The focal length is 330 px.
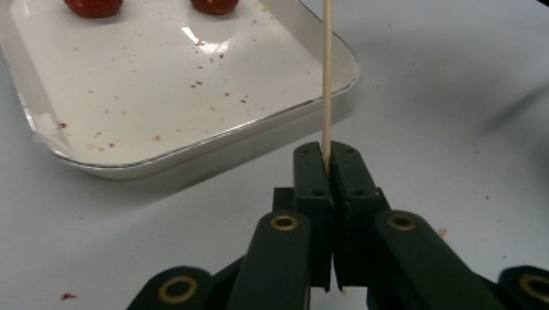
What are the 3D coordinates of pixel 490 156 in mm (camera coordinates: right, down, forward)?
(122, 1, 182)

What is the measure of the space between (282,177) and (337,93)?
0.05 metres

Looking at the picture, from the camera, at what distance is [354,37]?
0.23 m

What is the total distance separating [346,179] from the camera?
0.261 feet

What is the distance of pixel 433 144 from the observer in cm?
17.9

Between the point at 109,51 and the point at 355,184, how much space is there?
0.474 feet

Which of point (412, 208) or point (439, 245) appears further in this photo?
point (412, 208)

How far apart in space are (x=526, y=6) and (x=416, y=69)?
0.763 ft

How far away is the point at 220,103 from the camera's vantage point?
0.16 metres

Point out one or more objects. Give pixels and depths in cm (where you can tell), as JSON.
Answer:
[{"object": "tray floor", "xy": [155, 83], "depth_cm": 15.8}, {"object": "thin wooden skewer", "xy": [328, 60]}]

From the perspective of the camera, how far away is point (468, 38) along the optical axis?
0.26m

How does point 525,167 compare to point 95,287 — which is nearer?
point 95,287

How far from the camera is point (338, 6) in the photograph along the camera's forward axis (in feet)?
0.81

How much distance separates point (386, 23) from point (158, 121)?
7.54 inches

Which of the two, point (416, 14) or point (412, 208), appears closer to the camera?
point (412, 208)

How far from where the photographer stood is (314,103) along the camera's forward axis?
5.94 inches

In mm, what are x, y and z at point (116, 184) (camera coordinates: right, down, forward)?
(-59, 11, 128)

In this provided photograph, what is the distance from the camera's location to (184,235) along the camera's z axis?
0.12 m
